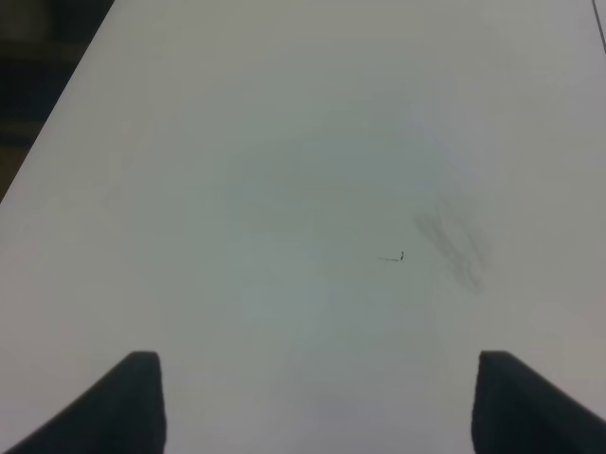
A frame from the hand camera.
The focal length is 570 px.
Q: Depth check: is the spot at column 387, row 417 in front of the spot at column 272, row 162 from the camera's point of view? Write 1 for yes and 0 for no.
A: 1
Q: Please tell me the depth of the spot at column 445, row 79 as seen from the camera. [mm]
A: approximately 514 mm
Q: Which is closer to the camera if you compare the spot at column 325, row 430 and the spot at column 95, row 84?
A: the spot at column 325, row 430
